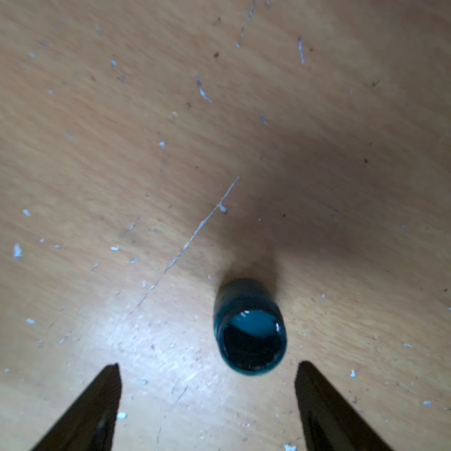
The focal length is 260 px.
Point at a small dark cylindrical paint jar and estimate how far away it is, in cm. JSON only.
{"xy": [249, 324], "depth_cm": 11.4}
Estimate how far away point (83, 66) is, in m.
0.126
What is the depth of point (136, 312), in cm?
14.3
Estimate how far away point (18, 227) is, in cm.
13.8
